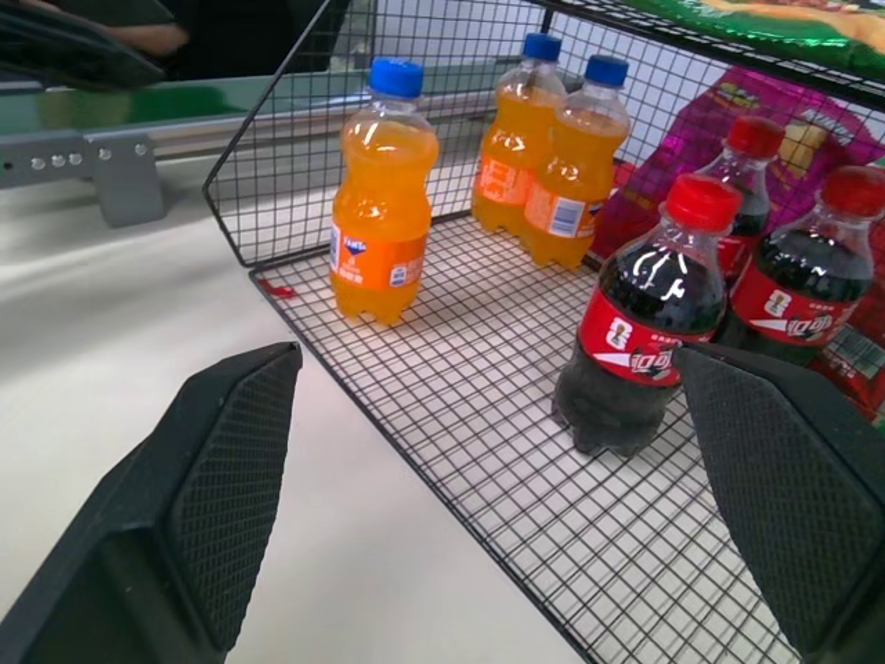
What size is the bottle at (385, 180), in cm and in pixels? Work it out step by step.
Real size ≈ 15.4 cm
Edge pixels: (371, 313), (399, 60)
Size in the image = sqrt((399 - 371)^2 + (313 - 60)^2) = 255 px
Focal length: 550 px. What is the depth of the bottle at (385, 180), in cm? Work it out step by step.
Depth = focal length * real size / size in the image = 550 * 15.4 / 255 = 33.2 cm
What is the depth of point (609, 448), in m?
0.312
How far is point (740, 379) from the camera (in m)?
0.082
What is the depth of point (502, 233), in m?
0.500
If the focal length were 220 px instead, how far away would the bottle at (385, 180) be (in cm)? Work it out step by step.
Depth = focal length * real size / size in the image = 220 * 15.4 / 255 = 13.3 cm
